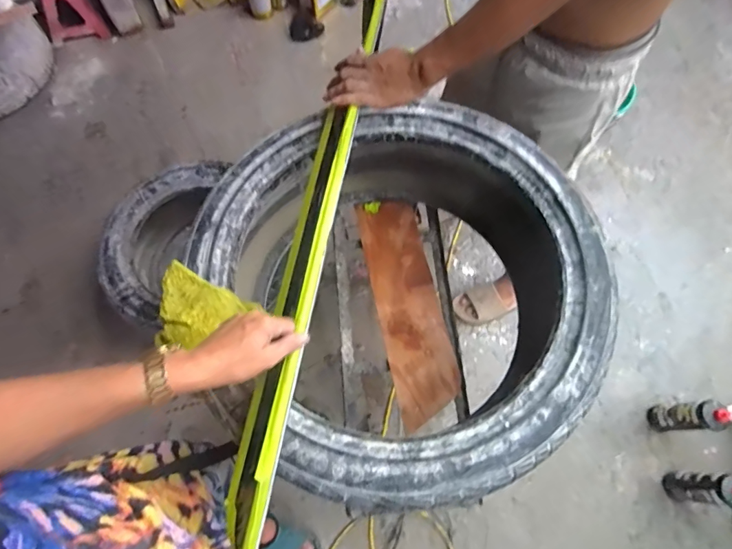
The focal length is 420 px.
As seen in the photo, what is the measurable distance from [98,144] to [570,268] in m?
1.957

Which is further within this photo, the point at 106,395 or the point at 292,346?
the point at 292,346

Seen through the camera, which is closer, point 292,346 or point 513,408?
point 292,346

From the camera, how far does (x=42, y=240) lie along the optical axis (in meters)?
1.636

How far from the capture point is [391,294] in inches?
36.11

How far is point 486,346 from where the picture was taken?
1.449 meters

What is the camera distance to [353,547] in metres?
1.225

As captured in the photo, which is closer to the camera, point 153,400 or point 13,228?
point 153,400

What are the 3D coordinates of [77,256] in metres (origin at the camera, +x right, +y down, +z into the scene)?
(-1.087, -0.062, 1.603)

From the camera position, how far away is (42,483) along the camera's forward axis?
1.356 feet

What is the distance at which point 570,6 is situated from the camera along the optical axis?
2.149ft

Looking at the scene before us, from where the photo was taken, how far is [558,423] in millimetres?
558

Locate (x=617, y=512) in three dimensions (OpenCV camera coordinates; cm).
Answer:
(76.5, 72.7, 126.0)

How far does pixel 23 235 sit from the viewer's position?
1.630 m

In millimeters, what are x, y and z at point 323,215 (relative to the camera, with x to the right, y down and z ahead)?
(-58, -78, 580)

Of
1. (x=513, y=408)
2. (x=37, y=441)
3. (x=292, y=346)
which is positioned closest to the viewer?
(x=37, y=441)

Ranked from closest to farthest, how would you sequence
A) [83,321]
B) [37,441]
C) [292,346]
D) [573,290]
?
[37,441] → [292,346] → [573,290] → [83,321]

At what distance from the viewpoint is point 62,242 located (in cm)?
163.1

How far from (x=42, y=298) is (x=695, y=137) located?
8.882ft

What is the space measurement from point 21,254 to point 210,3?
1.498 m

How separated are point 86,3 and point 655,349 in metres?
2.836

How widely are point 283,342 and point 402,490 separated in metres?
0.247

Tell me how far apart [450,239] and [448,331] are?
80.3 cm
